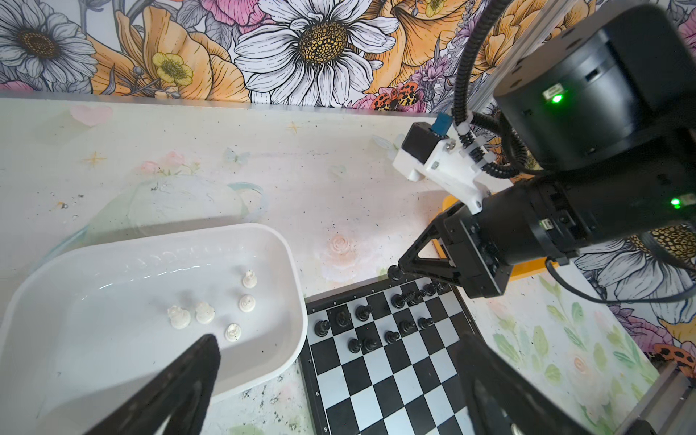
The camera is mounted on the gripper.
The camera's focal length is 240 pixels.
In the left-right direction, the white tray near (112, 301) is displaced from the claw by 25.5 cm to the left.
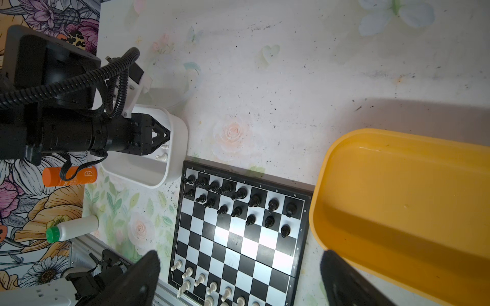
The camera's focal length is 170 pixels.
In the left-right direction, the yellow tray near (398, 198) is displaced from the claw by 23.3 cm to the right.
